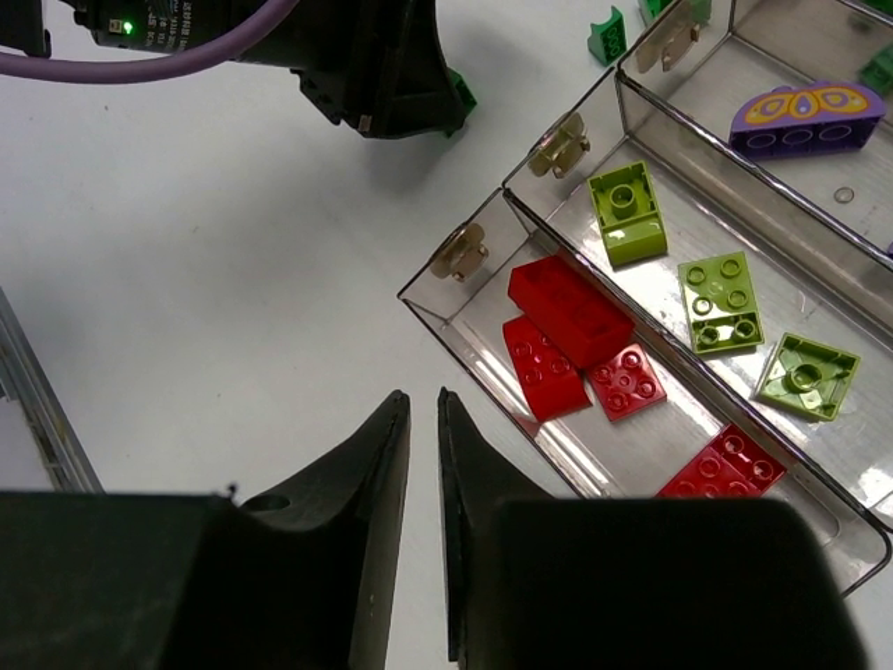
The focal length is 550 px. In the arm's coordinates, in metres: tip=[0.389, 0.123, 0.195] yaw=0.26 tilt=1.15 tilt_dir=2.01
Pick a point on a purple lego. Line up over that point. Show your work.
Purple lego: at (823, 117)
Going straight down, the gripper lands at: (525, 433)
Offset right in the image ≈ 0.143 m
Offset up in the image ≈ 0.146 m
Image right, in the arm's axes = (cos(yaw), sin(yaw)) = (cos(0.26), sin(0.26)) = (0.966, 0.257)
Image up, in the arm's axes = (-sin(yaw), cos(yaw)) = (-0.257, 0.966)
Move = offset right * image right + offset up * image up = 0.143 * (0.966, 0.257) + 0.146 * (-0.257, 0.966) = (0.101, 0.178) m
Target = tip + move = (0.389, 0.123) + (0.101, 0.178) = (0.490, 0.301) m
Distance to move = sqrt(0.101^2 + 0.178^2) = 0.205 m
Already lined up (within 0.02 m)? 0.205 >= 0.02, so no
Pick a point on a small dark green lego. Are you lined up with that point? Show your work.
Small dark green lego: at (606, 42)
Going straight down, the gripper lands at: (525, 433)
Offset right in the image ≈ 0.047 m
Offset up in the image ≈ 0.232 m
Image right, in the arm's axes = (cos(yaw), sin(yaw)) = (cos(0.26), sin(0.26)) = (0.966, 0.257)
Image up, in the arm's axes = (-sin(yaw), cos(yaw)) = (-0.257, 0.966)
Move = offset right * image right + offset up * image up = 0.047 * (0.966, 0.257) + 0.232 * (-0.257, 0.966) = (-0.014, 0.236) m
Target = tip + move = (0.389, 0.123) + (-0.014, 0.236) = (0.375, 0.359) m
Distance to move = sqrt((-0.014)^2 + 0.236^2) = 0.236 m
Lined up (within 0.02 m)? 0.236 >= 0.02, so no
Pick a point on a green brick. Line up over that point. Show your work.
Green brick: at (717, 289)
Going straight down, the gripper lands at: (525, 433)
Offset right in the image ≈ 0.092 m
Offset up in the image ≈ 0.072 m
Image right, in the arm's axes = (cos(yaw), sin(yaw)) = (cos(0.26), sin(0.26)) = (0.966, 0.257)
Image up, in the arm's axes = (-sin(yaw), cos(yaw)) = (-0.257, 0.966)
Move = offset right * image right + offset up * image up = 0.092 * (0.966, 0.257) + 0.072 * (-0.257, 0.966) = (0.070, 0.093) m
Target = tip + move = (0.389, 0.123) + (0.070, 0.093) = (0.459, 0.216) m
Distance to move = sqrt(0.070^2 + 0.093^2) = 0.116 m
Already lined up (within 0.02 m)? 0.116 >= 0.02, so no
